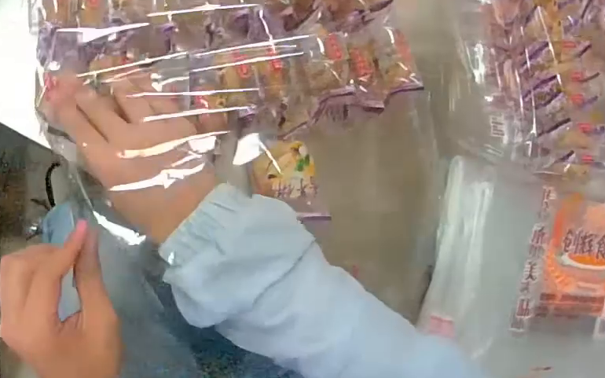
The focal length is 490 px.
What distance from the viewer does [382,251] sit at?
0.490 metres

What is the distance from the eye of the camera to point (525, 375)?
498 millimetres

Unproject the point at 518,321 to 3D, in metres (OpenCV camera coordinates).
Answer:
(0.248, 0.144, 0.491)

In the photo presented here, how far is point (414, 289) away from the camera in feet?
1.603

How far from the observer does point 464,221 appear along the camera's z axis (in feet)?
1.577

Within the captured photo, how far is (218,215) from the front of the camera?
0.323 meters

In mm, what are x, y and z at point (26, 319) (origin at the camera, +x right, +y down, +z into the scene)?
(-168, 84, 258)

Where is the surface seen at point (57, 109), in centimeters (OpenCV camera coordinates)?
(-18.1, -6.0, 32.5)

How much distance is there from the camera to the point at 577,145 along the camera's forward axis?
0.476 m

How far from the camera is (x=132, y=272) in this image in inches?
18.98

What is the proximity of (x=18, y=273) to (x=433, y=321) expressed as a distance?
37.8cm

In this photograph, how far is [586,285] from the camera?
520 millimetres

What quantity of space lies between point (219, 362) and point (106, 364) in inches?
8.18

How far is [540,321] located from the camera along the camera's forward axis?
0.501m
